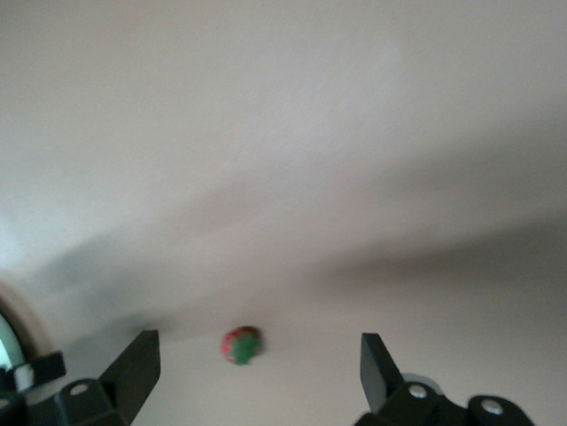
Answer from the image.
**Identify whichever of pixel (x=201, y=31) and the strawberry located at (x=241, y=345) lies farther from the camera.**
the strawberry located at (x=241, y=345)

**Measure the straight-line distance from the strawberry located at (x=241, y=345) to pixel (x=95, y=363).**
20.8cm

**Give me the range from the camera to pixel (x=349, y=352).**
28.2cm

**Depth of pixel (x=95, y=363) from the viewer?**
39.0cm

**Depth ordering question: pixel (x=103, y=396) in front of pixel (x=182, y=144) relative to the camera? Yes or no?**
yes

**Pixel (x=340, y=224) is how far from the camera?**
25.9cm

**From this vantage point, how far off is pixel (x=469, y=87)?**
21.3cm

**Can you estimate how far pixel (x=103, y=396) is from pixel (x=201, y=31)?**
25.0cm

